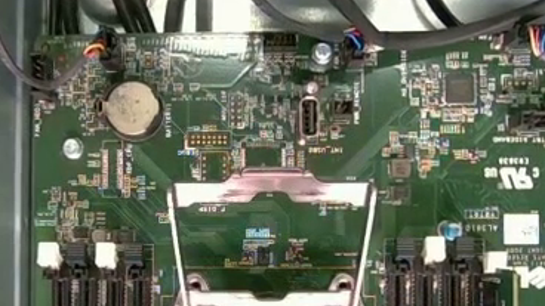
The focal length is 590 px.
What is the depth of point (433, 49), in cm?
22.0
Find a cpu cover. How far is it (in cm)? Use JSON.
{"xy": [270, 179], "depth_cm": 21.9}
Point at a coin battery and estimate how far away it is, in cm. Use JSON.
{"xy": [134, 108], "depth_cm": 21.7}
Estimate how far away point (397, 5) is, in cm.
23.4
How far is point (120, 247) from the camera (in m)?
0.212
